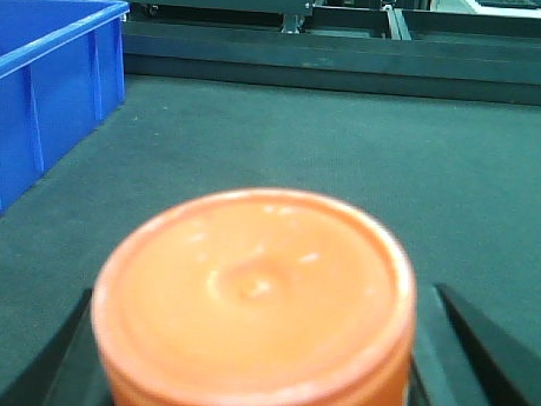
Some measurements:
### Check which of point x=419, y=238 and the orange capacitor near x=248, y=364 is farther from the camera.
Point x=419, y=238.

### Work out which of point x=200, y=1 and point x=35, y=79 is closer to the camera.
Point x=35, y=79.

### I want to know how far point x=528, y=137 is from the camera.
About 93.0 cm.

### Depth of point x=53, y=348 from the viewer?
About 9.6 cm.

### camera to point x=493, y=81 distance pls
About 105.0 cm.

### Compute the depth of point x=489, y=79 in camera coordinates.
About 104.8 cm.

